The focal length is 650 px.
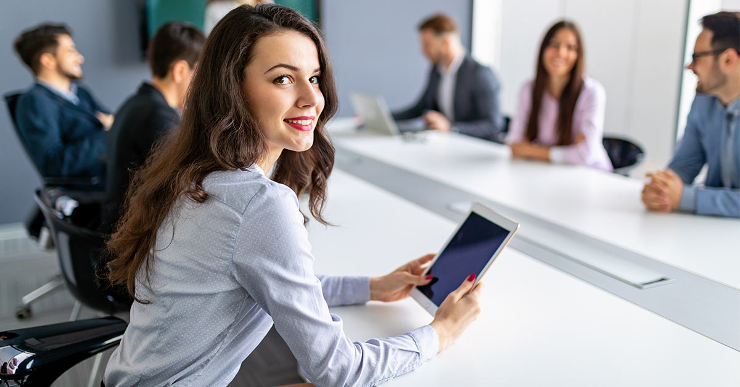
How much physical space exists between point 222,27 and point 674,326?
46.4 inches

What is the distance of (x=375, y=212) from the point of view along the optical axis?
2371 mm

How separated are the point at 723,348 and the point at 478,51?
5.04 meters

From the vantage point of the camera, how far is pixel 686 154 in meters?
2.56

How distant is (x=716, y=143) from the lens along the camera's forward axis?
236cm

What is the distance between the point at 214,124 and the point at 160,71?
55.5 inches

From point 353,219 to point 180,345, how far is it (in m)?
1.15

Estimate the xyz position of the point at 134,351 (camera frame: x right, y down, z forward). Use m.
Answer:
(-0.46, 0.31, 1.27)

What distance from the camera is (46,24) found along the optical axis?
3.64 metres

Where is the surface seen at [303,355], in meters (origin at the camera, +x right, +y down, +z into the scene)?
(-0.12, 0.29, 1.16)

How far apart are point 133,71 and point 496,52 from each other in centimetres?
320

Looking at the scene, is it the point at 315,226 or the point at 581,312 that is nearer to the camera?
the point at 581,312

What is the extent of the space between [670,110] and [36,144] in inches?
160

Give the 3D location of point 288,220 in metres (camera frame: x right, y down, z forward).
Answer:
(-0.15, 0.05, 1.16)

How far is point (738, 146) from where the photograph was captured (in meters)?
2.22

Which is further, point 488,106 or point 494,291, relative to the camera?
point 488,106

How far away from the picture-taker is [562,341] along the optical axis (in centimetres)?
139

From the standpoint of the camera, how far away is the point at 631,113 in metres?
4.82

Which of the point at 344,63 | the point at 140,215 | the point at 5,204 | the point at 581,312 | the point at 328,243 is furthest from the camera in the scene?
the point at 344,63

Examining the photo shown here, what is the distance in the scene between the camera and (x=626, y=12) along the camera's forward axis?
15.6 ft

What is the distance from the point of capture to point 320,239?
211 cm

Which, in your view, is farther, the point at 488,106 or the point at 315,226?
the point at 488,106

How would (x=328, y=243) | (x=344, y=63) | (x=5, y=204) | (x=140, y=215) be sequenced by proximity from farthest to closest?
1. (x=344, y=63)
2. (x=5, y=204)
3. (x=328, y=243)
4. (x=140, y=215)
